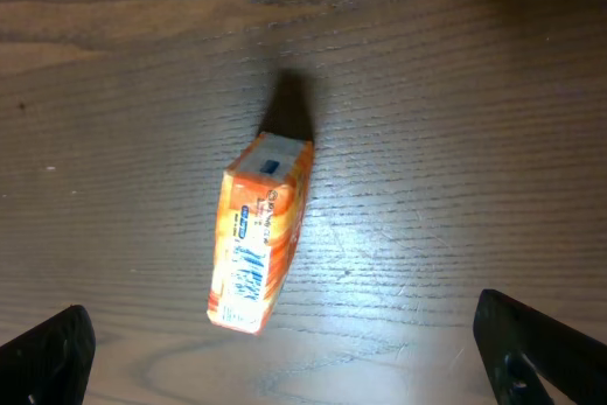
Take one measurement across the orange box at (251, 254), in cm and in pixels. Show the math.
Physical size ≈ 8.5 cm
Edges: (236, 330), (275, 135)
Apparent size = sqrt((275 - 236)^2 + (330 - 135)^2) = 199 px
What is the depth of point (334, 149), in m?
0.174
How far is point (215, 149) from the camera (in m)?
0.186
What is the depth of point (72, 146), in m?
0.201
